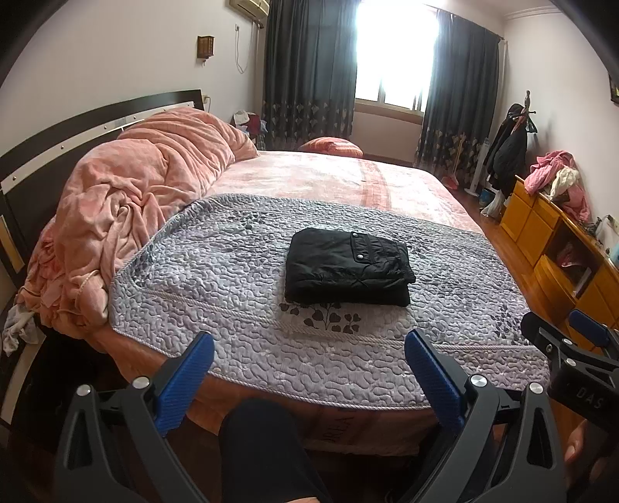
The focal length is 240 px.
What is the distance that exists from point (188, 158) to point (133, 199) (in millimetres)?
358

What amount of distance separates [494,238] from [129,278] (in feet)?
9.32

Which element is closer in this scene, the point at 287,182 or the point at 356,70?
the point at 287,182

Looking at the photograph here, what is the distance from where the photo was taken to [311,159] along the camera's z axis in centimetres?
154.0

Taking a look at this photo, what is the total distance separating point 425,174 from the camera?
5.204 ft

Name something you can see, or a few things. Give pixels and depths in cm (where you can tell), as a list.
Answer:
- dark headboard (77, 120)
- grey quilted cover (217, 271): 63.1 cm

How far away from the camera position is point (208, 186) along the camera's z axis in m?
1.02

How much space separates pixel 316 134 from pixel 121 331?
127.96 inches

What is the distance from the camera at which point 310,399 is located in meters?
0.40

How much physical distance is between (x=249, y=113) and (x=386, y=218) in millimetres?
2389

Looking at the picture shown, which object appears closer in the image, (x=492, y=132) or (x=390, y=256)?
(x=390, y=256)

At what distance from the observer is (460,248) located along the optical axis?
80.7 centimetres

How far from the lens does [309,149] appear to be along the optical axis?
204.3cm

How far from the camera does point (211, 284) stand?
59.2 centimetres

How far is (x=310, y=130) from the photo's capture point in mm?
2960

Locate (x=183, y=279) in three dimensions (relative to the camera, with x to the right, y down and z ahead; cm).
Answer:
(-34.8, 4.4, 59.3)

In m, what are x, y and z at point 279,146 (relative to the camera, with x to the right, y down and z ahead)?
(-0.429, -1.679, 3.128)
